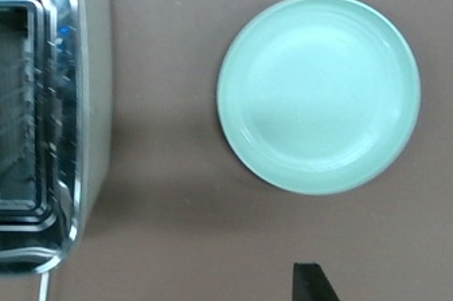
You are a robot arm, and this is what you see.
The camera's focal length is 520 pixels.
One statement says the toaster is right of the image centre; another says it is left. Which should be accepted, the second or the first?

the second

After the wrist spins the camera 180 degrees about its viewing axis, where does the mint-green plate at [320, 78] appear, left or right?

left

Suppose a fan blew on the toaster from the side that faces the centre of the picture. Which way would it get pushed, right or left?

left

